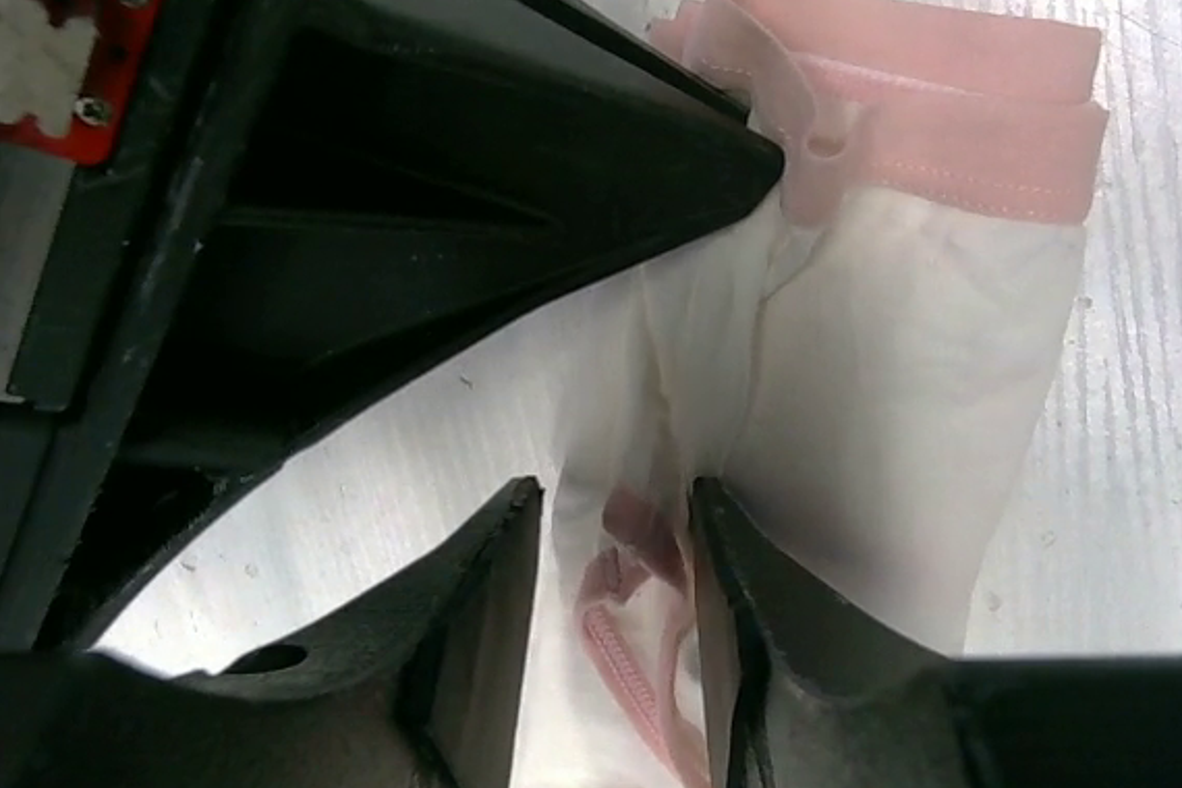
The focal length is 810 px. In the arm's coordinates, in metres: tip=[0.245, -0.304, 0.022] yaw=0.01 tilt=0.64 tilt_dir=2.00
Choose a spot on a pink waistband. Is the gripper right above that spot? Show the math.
Pink waistband: pixel (952, 106)
Where the gripper would land: (627, 481)
Gap right in the image ≈ 0.053 m
Gap up in the image ≈ 0.067 m
Image right, in the arm's axes = (cos(yaw), sin(yaw)) = (cos(0.01), sin(0.01)) = (1.000, 0.010)
Image up, in the arm's axes = (-sin(yaw), cos(yaw)) = (-0.010, 1.000)
Move = gap right · image right + gap up · image up = 0.053 · (1.000, 0.010) + 0.067 · (-0.010, 1.000) = (0.052, 0.068) m
Target = tip + move = (0.245, -0.304) + (0.052, 0.068) = (0.297, -0.236) m
Distance to move = √(0.052² + 0.068²) = 0.086 m
Lined up (within 0.02 m)? 0.086 ≥ 0.02, so no
